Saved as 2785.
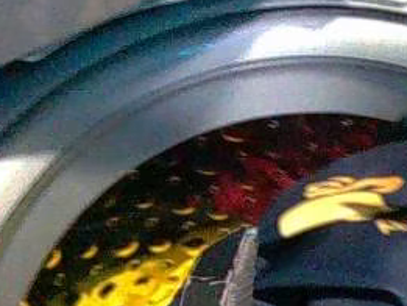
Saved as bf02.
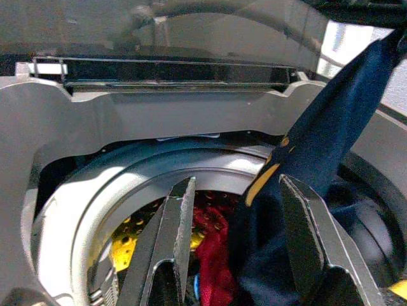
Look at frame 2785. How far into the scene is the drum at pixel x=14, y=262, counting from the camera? The drum at pixel x=14, y=262 sits about 38.9 centimetres away.
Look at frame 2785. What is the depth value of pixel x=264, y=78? Approximately 44.7 centimetres.
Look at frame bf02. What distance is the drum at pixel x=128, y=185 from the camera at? It's 39.6 centimetres away.
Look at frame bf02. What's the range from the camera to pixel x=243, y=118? Depth: 40.5 centimetres.
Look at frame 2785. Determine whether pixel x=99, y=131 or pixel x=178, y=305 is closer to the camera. Pixel x=178, y=305 is closer.
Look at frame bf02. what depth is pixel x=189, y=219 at Somewhere near 9.3 centimetres.
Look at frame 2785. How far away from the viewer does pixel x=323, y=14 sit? Somewhere near 42.6 centimetres.
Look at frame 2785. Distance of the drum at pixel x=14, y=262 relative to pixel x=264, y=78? It's about 20.2 centimetres.
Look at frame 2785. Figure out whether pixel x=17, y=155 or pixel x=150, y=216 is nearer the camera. Pixel x=17, y=155 is closer.
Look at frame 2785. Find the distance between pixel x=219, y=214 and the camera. Approximately 58.9 centimetres.
